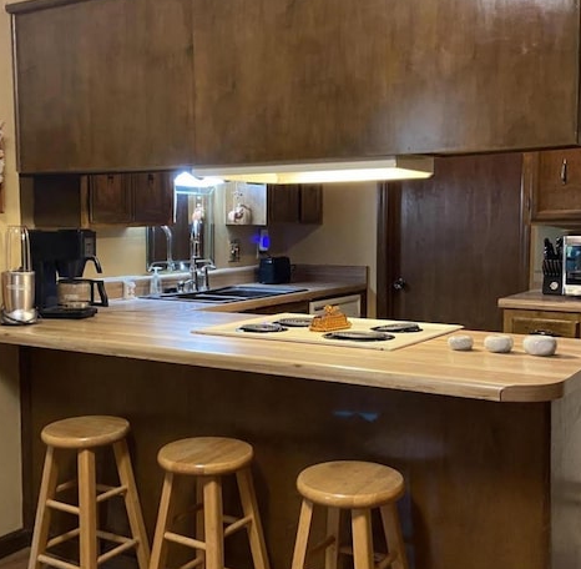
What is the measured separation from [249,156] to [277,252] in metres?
3.00

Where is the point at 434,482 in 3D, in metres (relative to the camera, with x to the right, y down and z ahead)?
(0.42, 0.58, 2.18)

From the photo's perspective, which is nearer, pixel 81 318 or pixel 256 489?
pixel 256 489

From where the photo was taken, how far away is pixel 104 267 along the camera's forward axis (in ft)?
12.9

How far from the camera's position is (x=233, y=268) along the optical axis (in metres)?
4.96

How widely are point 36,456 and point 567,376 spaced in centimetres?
226

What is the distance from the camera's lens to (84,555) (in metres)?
2.51

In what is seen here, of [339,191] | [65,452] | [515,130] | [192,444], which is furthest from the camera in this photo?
[339,191]

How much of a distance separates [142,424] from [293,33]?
4.88ft

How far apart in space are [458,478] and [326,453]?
442 millimetres

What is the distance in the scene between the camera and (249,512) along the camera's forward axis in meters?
2.38

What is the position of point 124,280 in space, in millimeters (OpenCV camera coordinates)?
(-867, -22, 3979)

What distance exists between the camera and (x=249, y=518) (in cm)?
237

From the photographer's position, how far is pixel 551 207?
3.95 meters

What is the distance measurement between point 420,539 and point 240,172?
1332 mm

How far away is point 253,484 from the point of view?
8.26 feet

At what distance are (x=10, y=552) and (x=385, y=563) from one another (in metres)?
1.81

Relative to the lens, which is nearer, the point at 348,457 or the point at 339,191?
the point at 348,457

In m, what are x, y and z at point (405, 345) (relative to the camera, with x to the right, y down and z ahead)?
(0.36, 0.19, 2.32)

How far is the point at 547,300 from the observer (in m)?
3.83

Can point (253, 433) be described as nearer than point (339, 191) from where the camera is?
Yes

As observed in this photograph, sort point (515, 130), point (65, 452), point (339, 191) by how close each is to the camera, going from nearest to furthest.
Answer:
point (515, 130) → point (65, 452) → point (339, 191)

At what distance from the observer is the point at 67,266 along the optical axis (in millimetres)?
3222
